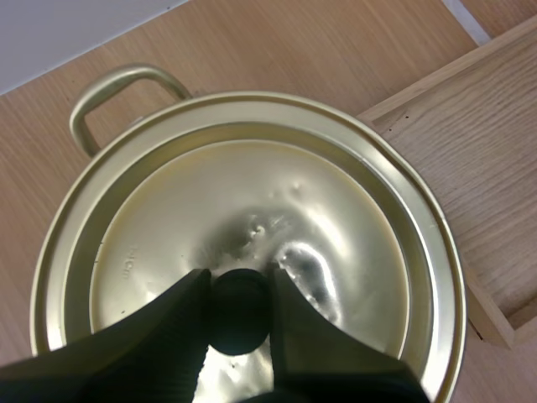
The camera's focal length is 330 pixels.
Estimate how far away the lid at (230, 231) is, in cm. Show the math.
Actual size: about 16.4 cm
Edges: (60, 211), (457, 259)
Size in pixels = sqrt((457 - 60)^2 + (259 - 211)^2) = 400 px
Distance from the camera = focal length * actual size / size in pixels = 330 * 16.4 / 400 = 13.5 cm
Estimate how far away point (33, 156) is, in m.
0.22
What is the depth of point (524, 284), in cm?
20.2
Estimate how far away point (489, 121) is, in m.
0.22
